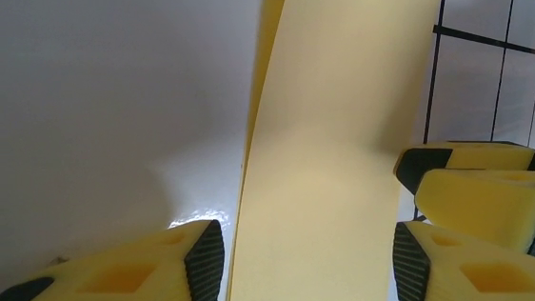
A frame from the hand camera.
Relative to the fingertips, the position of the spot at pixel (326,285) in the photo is lower.
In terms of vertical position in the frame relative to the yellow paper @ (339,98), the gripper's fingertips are further down.
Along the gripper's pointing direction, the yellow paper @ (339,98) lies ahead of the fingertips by 56 mm.
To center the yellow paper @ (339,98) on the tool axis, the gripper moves 12 mm to the right and 11 mm up.
